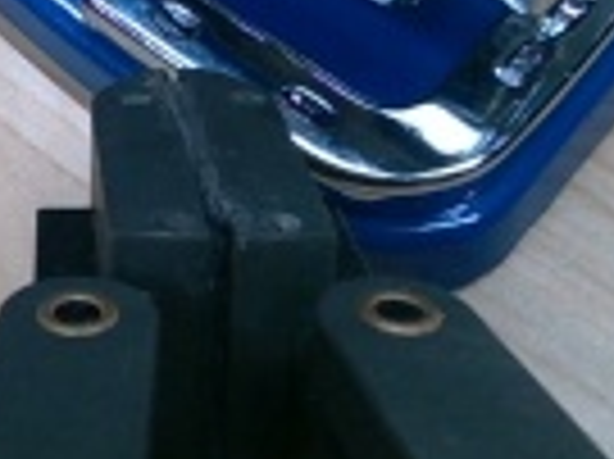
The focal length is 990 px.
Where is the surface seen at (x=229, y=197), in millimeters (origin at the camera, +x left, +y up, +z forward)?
(6, 3, 78)

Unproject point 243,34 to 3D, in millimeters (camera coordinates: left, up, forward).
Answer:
(7, 20, 100)

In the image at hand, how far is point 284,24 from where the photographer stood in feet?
0.351

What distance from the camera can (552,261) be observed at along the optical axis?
112 mm

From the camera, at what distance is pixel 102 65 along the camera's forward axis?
0.113 m

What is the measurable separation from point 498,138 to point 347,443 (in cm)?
4.3

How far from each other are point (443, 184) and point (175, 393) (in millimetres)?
38

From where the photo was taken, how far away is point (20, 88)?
120mm

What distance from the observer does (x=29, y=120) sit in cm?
11.8

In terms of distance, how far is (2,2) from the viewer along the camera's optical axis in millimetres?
118

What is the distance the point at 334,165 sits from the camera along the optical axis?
92 mm

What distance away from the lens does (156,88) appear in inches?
3.55

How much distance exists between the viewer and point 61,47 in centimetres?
11.5

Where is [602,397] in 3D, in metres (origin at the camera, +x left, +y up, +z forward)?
(-0.028, -0.016, 0.107)

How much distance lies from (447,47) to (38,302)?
54mm

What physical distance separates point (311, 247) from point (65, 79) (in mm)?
57

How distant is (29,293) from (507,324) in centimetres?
5.5
